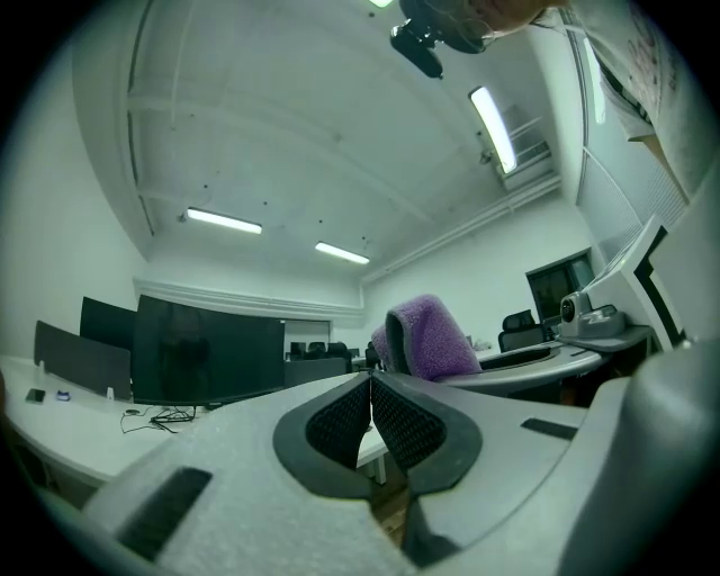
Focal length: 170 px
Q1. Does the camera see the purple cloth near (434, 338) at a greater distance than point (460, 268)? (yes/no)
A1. No.

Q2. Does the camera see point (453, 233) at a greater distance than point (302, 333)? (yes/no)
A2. No.

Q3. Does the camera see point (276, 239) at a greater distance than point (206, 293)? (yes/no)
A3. Yes.

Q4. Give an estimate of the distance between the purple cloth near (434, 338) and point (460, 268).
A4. 344 cm.

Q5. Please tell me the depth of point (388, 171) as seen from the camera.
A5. 235 cm.

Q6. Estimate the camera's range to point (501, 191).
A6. 249 cm.

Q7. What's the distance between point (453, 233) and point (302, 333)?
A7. 406 cm.

